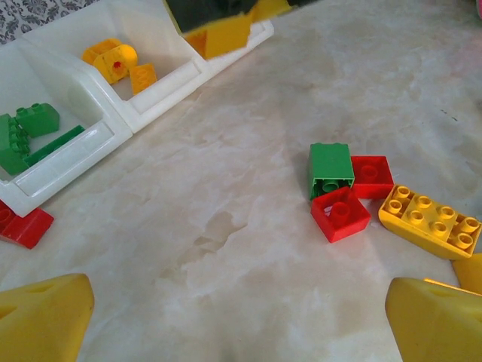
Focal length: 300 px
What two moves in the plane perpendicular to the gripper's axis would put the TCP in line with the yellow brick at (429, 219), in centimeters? 14.1 centimeters to the right, 4.6 centimeters down
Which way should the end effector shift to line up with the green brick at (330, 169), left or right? right
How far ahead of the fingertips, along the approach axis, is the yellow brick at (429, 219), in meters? about 0.114 meters
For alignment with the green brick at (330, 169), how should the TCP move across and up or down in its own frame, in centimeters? 7.3 centimeters to the right, 2.2 centimeters down
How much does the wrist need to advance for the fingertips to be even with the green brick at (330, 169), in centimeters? about 14.9 centimeters
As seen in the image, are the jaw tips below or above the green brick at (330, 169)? below
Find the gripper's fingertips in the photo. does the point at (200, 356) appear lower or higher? lower
